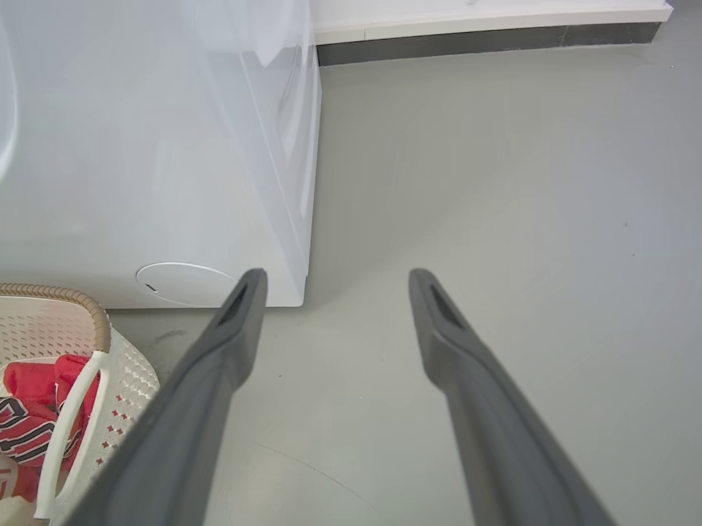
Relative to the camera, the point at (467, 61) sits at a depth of 74.1 cm.
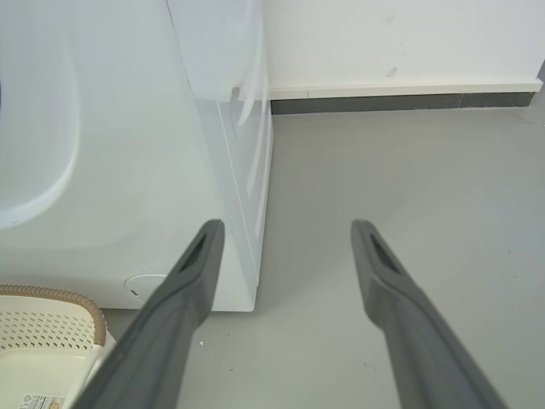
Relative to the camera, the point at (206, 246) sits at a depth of 9.4 cm.
